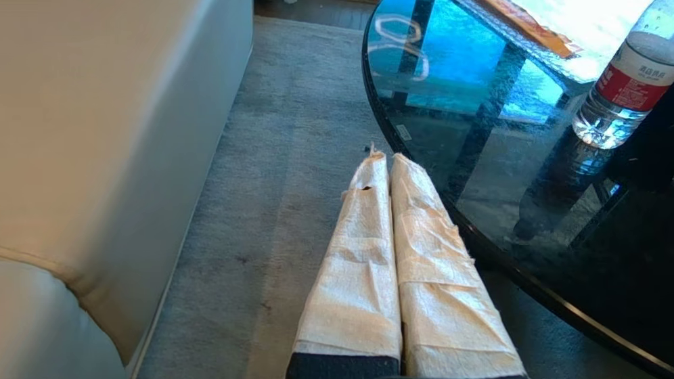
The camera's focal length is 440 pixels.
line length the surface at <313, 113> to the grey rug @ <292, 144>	13.9 centimeters
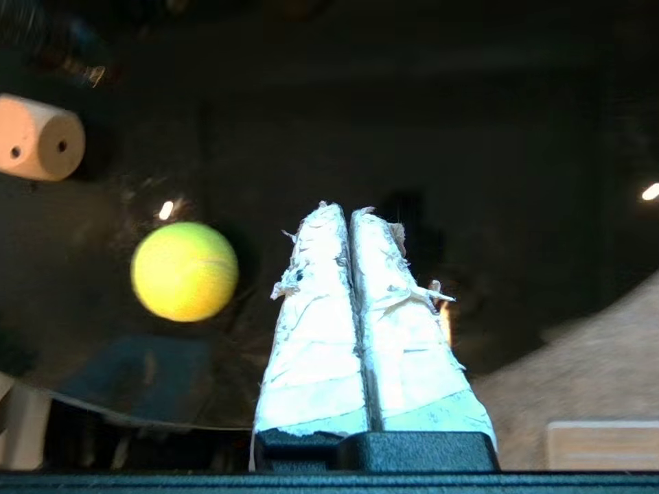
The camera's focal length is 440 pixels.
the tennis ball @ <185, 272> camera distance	26.3 centimeters
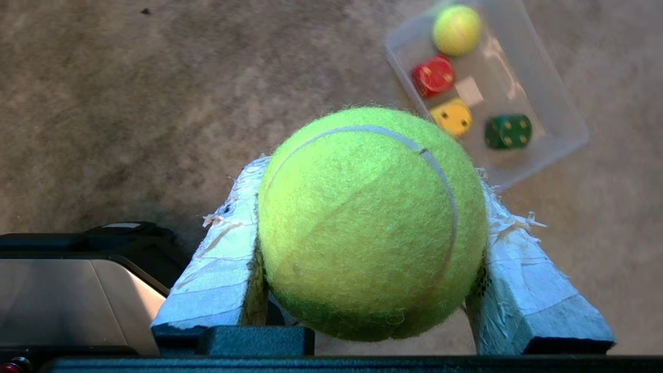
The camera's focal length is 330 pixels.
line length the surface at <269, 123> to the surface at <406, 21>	26.6 centimeters
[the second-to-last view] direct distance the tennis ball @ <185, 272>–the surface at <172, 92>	14.7 centimeters
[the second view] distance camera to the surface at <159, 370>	34.2 centimeters
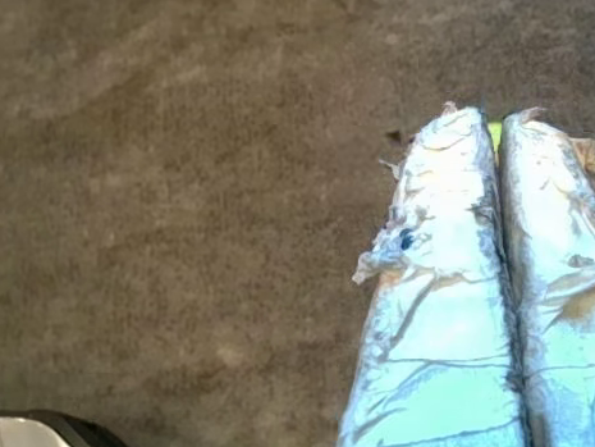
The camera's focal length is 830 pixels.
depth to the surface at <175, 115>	79.8 centimeters
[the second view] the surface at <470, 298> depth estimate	29.8 centimeters
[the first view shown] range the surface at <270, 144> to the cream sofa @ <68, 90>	61.7 centimeters
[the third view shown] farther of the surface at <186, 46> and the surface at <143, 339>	the surface at <186, 46>
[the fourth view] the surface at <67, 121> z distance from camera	81.8 centimeters
